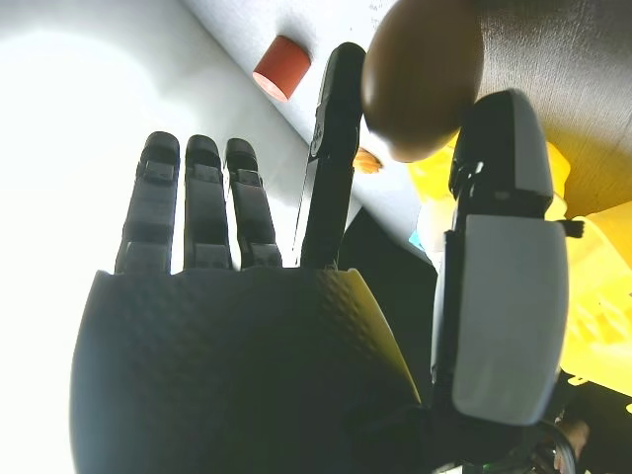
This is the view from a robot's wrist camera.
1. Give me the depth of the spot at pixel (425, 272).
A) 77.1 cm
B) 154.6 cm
A
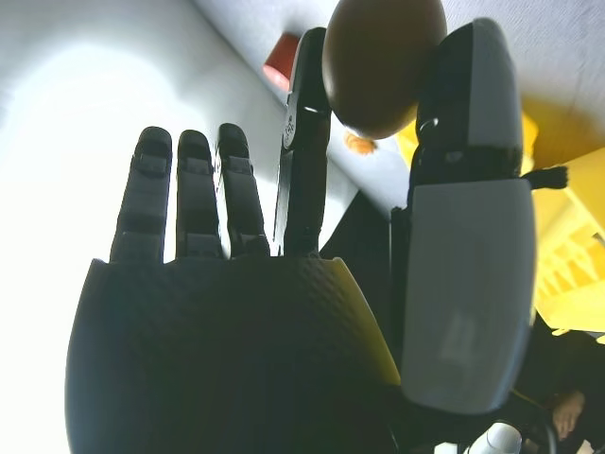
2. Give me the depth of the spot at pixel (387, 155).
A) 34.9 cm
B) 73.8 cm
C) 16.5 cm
A
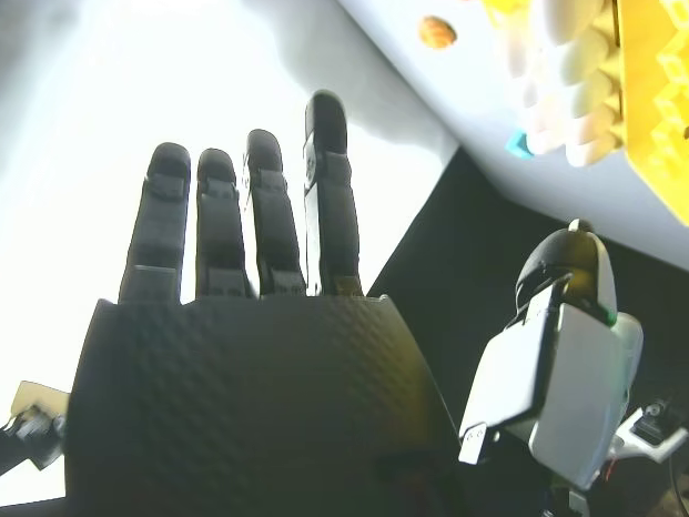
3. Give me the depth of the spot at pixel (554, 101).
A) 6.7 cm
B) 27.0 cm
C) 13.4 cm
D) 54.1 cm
B
